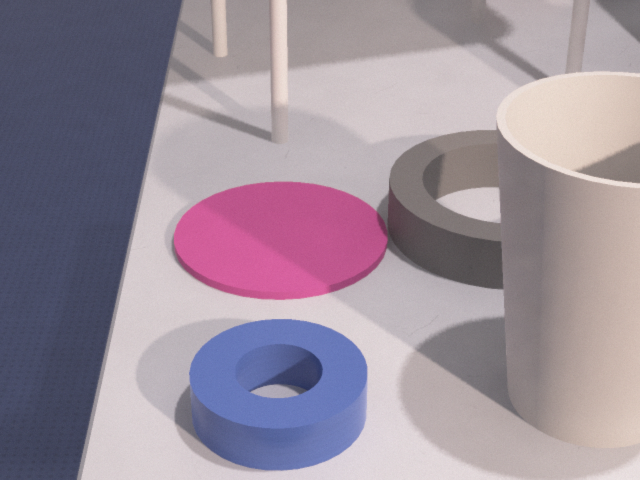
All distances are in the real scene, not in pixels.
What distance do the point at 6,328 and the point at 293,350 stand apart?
1.489m

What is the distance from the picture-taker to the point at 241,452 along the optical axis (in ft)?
1.381

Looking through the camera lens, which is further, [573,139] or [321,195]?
[321,195]

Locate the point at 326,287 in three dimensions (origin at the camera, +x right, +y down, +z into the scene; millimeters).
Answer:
(3, 20, 514)

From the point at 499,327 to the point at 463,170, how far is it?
0.116 m

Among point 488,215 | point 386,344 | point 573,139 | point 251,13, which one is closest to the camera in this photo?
point 573,139

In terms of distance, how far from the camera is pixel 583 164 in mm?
449

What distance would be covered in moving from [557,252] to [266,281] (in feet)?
0.530

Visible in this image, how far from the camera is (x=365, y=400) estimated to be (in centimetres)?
43.8

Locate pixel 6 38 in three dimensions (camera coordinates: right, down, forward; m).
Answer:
(-0.739, -0.475, 2.862)

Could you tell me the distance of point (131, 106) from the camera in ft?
8.348

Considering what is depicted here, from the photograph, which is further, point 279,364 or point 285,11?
point 285,11

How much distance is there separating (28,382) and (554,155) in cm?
142.0

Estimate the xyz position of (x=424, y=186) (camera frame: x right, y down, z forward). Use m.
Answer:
(0.049, -0.025, 0.567)

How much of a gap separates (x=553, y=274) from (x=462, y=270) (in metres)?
0.125

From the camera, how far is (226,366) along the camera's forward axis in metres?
0.442

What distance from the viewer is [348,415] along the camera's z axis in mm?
424

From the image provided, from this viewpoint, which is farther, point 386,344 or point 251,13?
point 251,13

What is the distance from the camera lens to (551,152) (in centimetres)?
44.2

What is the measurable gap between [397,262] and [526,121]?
12.7cm

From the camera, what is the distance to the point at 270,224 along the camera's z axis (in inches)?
21.95

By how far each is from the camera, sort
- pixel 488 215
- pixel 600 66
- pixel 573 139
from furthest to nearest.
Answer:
1. pixel 600 66
2. pixel 488 215
3. pixel 573 139

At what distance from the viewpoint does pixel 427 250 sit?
0.527 meters
